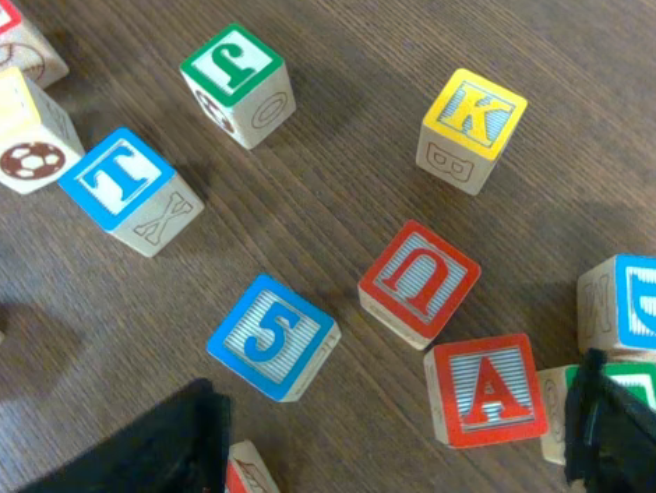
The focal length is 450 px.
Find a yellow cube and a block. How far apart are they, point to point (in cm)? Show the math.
Yellow cube: pixel (472, 116), depth ≈ 16.6 cm
Block: pixel (277, 337), depth ≈ 14.1 cm
Gap across the image ≈ 10.1 cm
Depth gap = 16.6 - 14.1 = 2.5 cm
Distance = √(gap across the image² + depth gap²) = √(10.1² + 2.5²) = 10.4 cm
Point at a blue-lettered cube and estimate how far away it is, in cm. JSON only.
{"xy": [644, 295], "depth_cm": 14.5}
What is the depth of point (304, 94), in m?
0.205
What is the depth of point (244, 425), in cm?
16.0
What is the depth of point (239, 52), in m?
0.175
